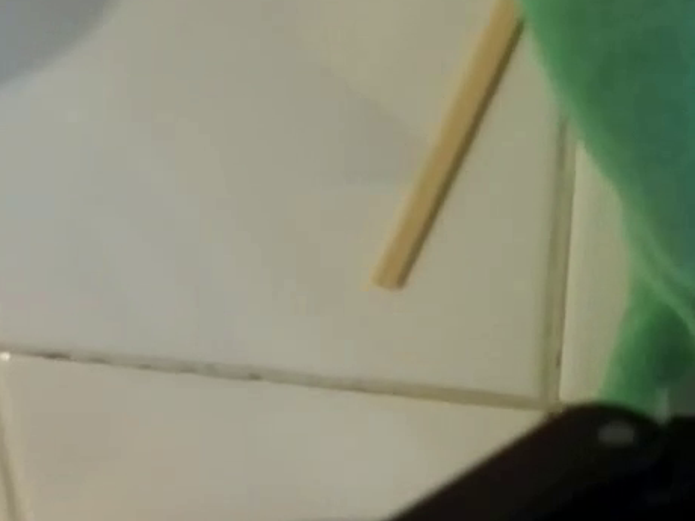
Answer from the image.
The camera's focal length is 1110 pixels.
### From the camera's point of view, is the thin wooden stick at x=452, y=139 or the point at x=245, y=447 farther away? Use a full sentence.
As for the point at x=245, y=447 and the thin wooden stick at x=452, y=139, the farther away is the point at x=245, y=447.

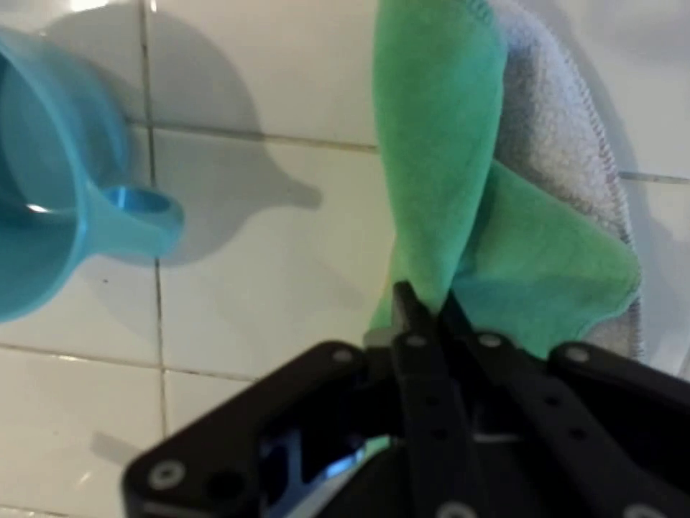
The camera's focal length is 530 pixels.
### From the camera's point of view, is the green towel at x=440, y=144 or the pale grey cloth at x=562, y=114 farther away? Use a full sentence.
As for the pale grey cloth at x=562, y=114 and the green towel at x=440, y=144, the farther away is the pale grey cloth.

